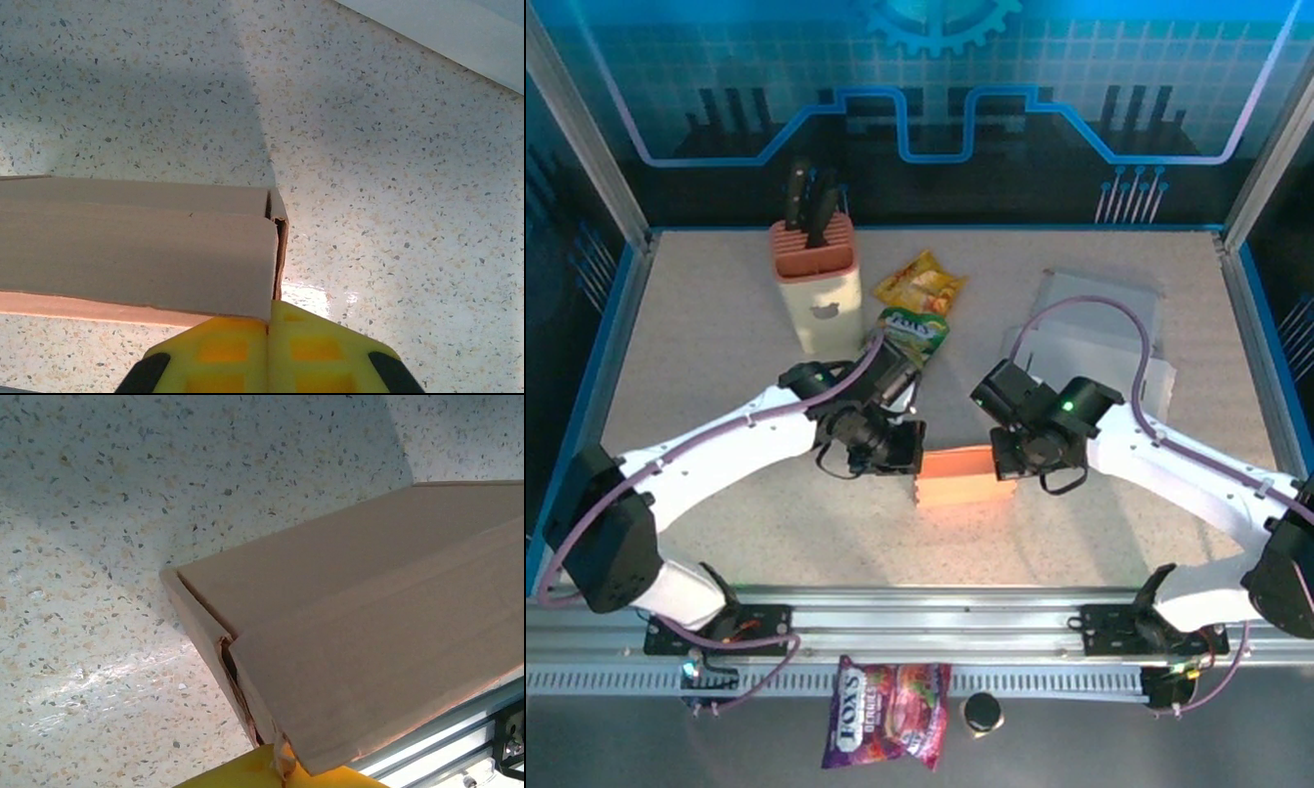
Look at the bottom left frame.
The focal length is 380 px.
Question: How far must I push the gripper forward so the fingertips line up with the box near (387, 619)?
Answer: Approx. 0.8 in.

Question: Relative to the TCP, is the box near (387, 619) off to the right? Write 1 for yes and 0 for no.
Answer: 1

